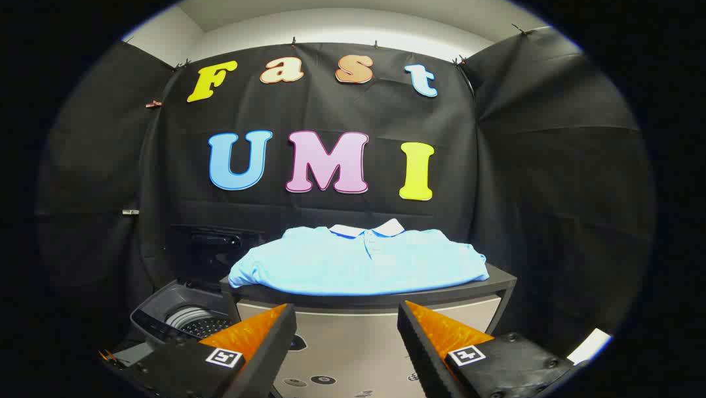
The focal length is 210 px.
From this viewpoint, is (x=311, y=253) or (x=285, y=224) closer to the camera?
(x=311, y=253)

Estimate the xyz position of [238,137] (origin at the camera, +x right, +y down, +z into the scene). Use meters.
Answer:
(-0.540, -0.349, 0.890)

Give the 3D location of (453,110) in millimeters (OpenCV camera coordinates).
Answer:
(547, -571, 996)

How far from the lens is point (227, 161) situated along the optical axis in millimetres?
877

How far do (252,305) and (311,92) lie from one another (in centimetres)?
106.0

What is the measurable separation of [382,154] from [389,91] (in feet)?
1.378

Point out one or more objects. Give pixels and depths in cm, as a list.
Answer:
- light blue polo shirt [360, 260]: 30.8 cm
- washing machine [186, 315]: 43.7 cm
- dark-topped stand [500, 276]: 25.0 cm

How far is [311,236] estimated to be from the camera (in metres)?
0.425

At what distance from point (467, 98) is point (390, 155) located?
694 mm

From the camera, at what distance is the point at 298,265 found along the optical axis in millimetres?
266

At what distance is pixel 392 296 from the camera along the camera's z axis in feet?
0.756

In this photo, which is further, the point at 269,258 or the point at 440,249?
the point at 440,249

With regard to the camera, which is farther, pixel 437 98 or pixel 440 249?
pixel 437 98

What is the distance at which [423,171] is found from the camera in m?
0.974

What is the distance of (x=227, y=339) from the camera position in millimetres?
73

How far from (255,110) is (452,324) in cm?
114.0

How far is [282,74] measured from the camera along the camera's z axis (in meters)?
0.929

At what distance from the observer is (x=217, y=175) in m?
0.869
